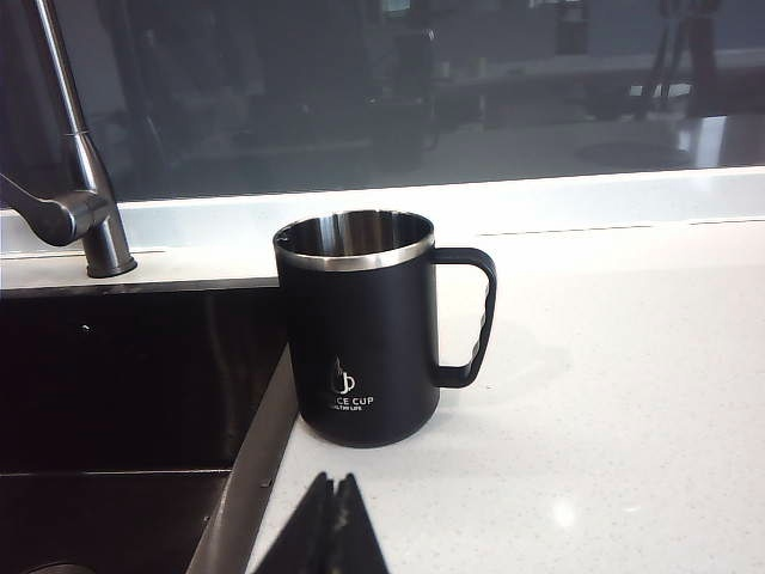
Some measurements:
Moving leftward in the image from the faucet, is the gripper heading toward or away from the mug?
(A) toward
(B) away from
B
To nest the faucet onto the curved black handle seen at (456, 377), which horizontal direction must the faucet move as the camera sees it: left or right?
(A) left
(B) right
B
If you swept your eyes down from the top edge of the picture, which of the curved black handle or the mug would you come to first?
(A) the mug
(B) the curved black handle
A
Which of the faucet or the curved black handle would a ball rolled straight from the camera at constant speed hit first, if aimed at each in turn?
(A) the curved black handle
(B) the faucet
A
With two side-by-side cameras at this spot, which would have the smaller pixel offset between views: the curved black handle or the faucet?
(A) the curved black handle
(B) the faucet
B
